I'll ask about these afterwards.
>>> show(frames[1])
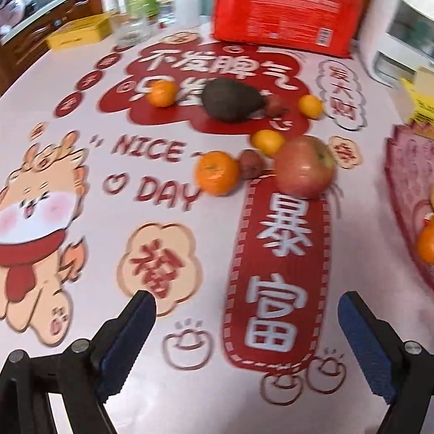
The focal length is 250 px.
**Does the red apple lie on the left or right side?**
right

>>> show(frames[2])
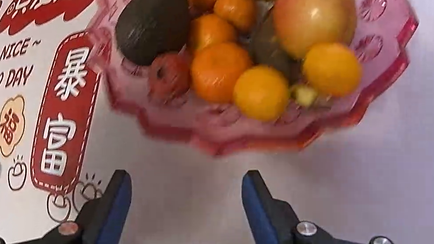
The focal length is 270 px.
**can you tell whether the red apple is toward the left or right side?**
right

